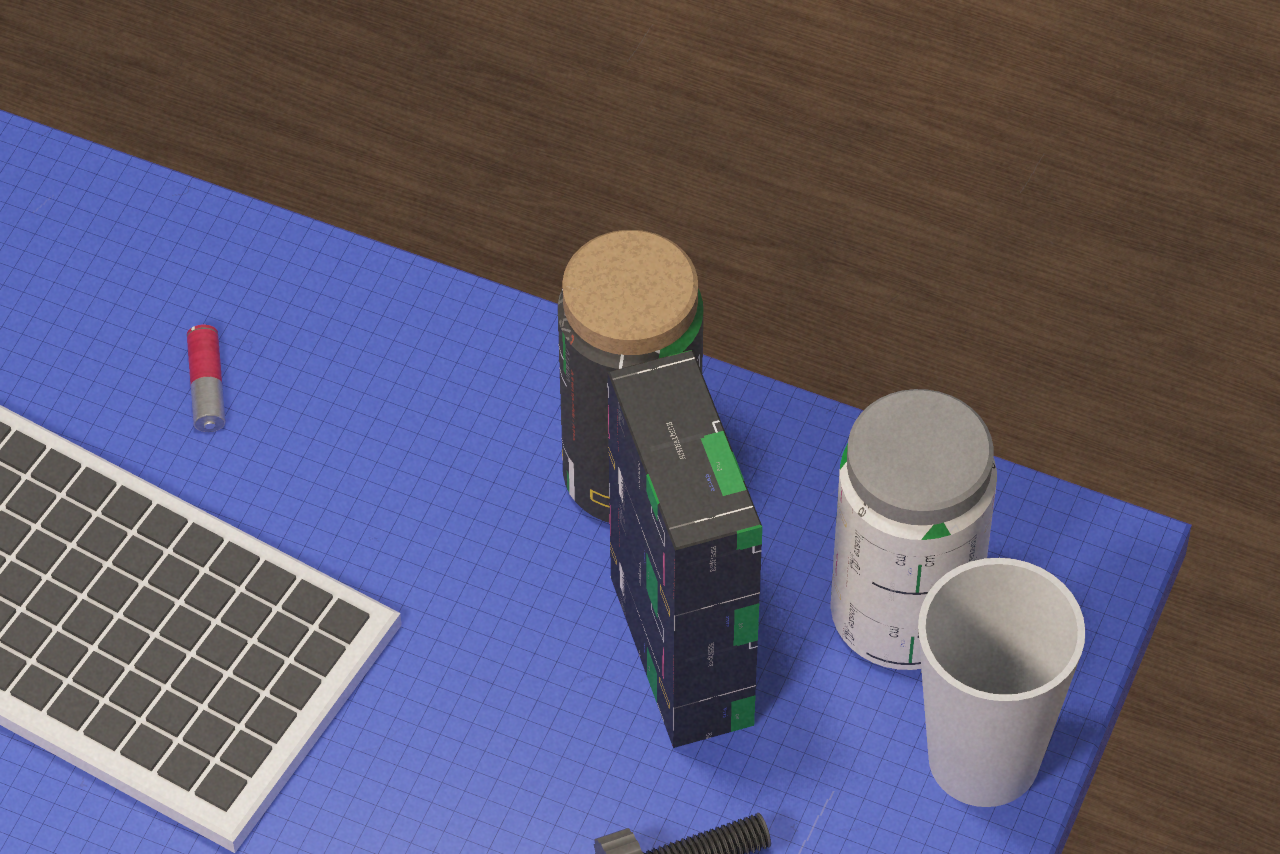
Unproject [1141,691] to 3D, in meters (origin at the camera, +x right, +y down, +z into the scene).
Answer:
(0.310, 0.163, 2.576)

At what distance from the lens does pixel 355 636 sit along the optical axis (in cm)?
179.8

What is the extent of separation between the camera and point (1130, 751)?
255.3 centimetres

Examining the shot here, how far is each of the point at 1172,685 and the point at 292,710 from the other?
93.6cm

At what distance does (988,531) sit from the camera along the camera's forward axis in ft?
5.721

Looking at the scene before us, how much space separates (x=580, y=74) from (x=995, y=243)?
31.1 cm

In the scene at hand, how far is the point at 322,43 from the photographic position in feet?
9.387

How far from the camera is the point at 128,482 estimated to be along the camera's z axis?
6.044 ft

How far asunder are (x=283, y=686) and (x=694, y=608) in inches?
7.86

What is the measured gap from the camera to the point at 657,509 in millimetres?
1665

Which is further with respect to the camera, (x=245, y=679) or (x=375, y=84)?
(x=375, y=84)

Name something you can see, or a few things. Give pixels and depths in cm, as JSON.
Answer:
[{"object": "battery", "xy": [205, 378], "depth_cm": 187.3}, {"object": "cup", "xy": [995, 652], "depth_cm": 175.5}]

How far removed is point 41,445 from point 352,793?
22.0cm

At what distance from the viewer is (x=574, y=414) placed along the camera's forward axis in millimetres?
1786

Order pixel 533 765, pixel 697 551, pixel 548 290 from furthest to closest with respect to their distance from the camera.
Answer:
pixel 548 290 > pixel 533 765 > pixel 697 551

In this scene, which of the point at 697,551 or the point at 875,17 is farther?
the point at 875,17

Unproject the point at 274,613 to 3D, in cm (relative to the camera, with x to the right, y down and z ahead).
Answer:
(-15.8, 8.1, 180.5)

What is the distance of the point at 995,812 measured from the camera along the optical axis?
1.766 meters
